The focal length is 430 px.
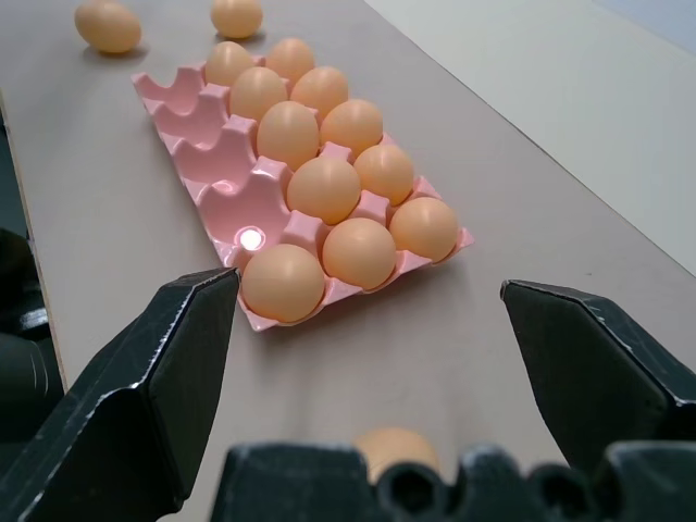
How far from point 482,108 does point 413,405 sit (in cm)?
29.5

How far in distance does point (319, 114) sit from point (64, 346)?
20.9cm

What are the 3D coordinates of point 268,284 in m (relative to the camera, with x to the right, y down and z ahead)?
(-0.034, 0.011, 0.195)

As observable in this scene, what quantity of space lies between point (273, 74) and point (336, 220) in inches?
5.01

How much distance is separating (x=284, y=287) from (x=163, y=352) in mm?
132

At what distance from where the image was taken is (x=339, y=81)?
31.0 centimetres

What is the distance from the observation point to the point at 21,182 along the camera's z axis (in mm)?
266

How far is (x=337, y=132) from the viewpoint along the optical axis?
10.83 inches

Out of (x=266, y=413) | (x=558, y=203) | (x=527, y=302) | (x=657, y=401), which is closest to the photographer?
(x=657, y=401)

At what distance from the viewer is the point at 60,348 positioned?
0.665 ft

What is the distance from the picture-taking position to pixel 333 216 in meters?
0.237

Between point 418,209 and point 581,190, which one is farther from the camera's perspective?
point 581,190

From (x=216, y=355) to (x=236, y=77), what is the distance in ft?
0.908

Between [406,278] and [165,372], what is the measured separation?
0.662ft

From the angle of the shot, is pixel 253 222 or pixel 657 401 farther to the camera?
pixel 253 222

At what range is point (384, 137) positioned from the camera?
0.965ft

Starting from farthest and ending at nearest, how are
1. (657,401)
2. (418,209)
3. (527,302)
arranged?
1. (418,209)
2. (527,302)
3. (657,401)

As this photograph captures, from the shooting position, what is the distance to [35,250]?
0.773 feet

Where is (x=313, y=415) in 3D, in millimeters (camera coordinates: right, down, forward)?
(-13, 70, 192)

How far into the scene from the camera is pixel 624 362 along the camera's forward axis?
0.064 m

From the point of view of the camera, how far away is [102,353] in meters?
0.061

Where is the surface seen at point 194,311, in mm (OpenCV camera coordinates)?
(-25, 9, 71)
